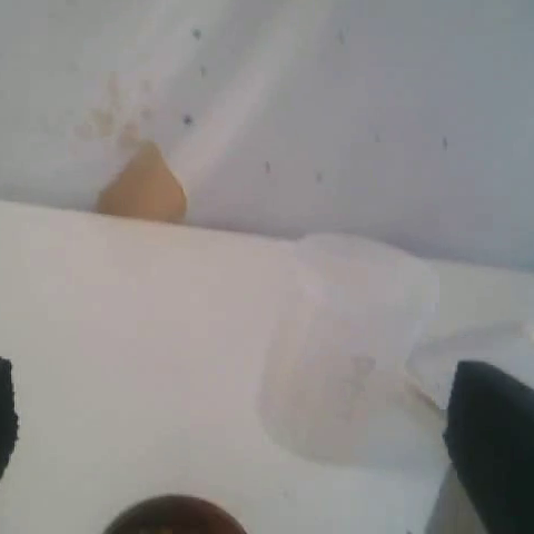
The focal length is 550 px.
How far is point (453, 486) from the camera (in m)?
0.250
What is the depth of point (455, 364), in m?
0.528
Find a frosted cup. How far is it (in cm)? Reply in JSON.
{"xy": [361, 300], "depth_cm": 33.9}
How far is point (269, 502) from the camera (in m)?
0.343
